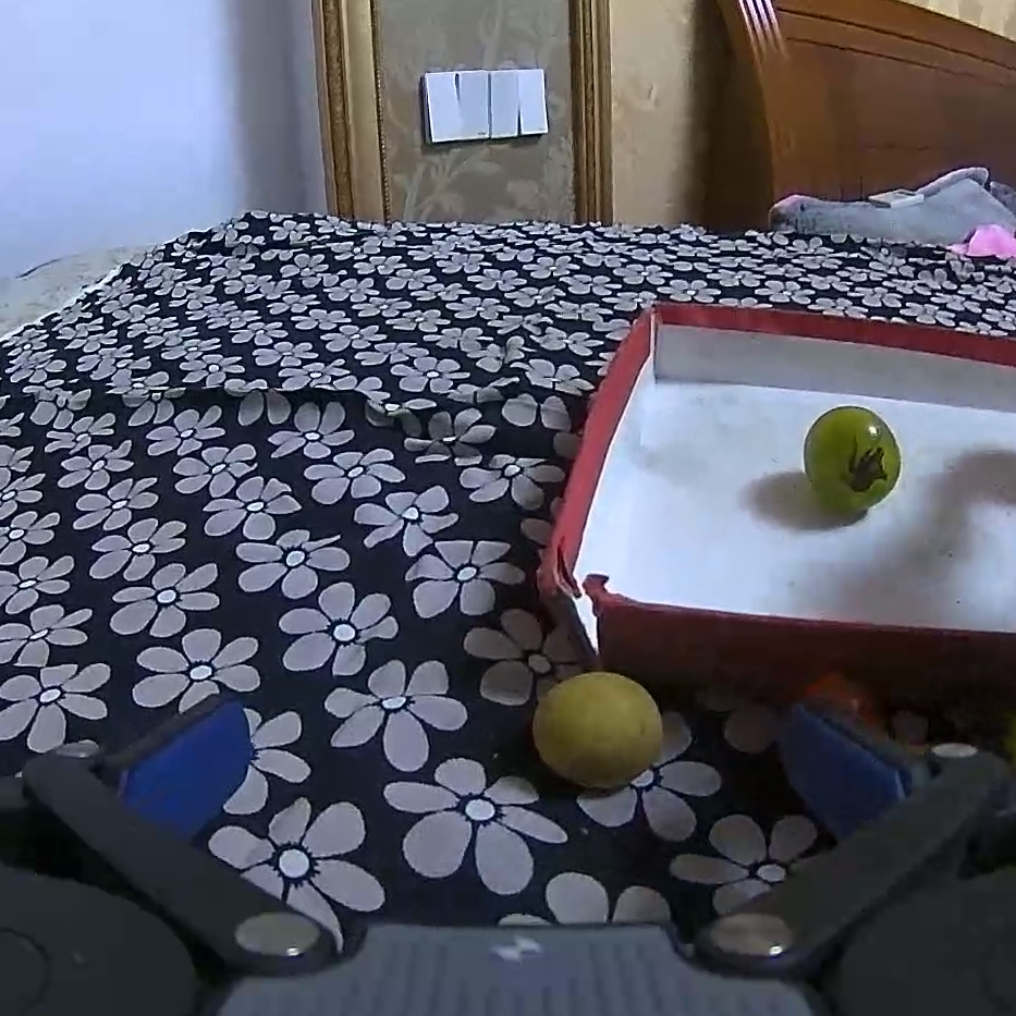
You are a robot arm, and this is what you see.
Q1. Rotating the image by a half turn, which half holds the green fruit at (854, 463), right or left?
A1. left

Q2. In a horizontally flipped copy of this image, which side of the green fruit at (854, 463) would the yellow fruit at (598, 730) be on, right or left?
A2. right

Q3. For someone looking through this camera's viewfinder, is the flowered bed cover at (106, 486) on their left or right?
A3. left

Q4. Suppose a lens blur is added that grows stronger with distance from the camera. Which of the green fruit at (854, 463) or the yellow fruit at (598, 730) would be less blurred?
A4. the yellow fruit

